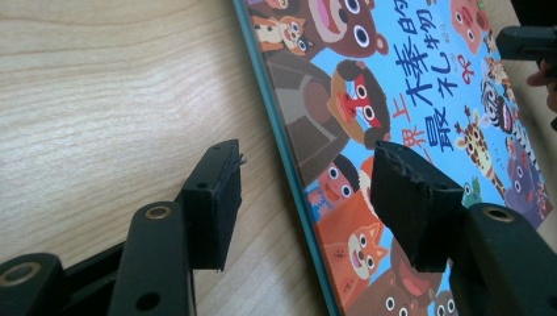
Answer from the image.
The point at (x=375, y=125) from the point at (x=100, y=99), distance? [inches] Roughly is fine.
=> 5 inches
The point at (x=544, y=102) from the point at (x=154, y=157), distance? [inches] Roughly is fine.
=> 18 inches
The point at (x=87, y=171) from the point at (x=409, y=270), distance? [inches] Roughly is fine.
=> 5 inches
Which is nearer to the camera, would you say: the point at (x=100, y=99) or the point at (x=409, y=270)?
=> The point at (x=100, y=99)
